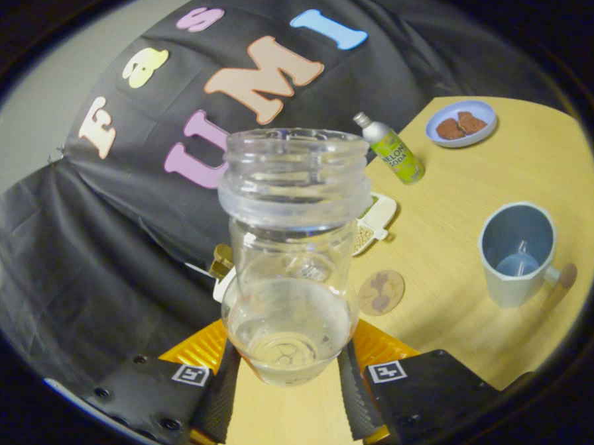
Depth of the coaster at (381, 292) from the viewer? about 30.3 centimeters
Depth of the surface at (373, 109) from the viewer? about 61.6 centimeters
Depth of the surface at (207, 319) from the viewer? about 72.9 centimeters
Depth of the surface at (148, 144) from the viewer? about 67.3 centimeters
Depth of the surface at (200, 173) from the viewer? about 73.2 centimeters
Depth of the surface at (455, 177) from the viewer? about 32.2 centimeters
